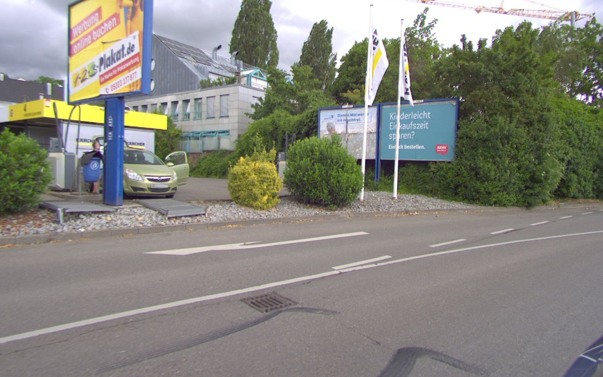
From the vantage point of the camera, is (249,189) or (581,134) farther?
(581,134)

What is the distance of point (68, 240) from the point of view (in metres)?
6.77

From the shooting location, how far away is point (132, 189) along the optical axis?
1006 cm

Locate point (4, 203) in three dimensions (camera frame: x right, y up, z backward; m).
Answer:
(-5.51, -0.26, -6.81)

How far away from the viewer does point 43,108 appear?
55.1 feet

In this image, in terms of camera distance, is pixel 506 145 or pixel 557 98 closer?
pixel 506 145

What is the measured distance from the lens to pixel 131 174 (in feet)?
33.5

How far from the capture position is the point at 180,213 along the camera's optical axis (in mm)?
8682

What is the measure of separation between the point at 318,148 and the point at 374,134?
8180mm

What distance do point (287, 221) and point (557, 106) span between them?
47.4 feet

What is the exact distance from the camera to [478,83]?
1626 cm

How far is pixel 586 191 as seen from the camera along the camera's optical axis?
19861 mm

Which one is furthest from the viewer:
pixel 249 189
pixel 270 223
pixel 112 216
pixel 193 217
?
pixel 249 189

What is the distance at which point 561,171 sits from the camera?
52.4 feet

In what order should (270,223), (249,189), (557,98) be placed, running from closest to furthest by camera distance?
(270,223) < (249,189) < (557,98)

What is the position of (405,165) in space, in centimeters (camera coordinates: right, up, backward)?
(516, 113, -1883)

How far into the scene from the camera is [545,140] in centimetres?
1598

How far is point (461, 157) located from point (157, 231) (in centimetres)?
1333

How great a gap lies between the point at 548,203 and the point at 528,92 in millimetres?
4997

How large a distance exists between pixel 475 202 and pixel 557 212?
9.90 ft

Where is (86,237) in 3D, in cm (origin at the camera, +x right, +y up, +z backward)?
(-405, -89, -698)

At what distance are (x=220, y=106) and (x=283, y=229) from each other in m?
25.8

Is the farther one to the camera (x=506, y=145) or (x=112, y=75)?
(x=506, y=145)
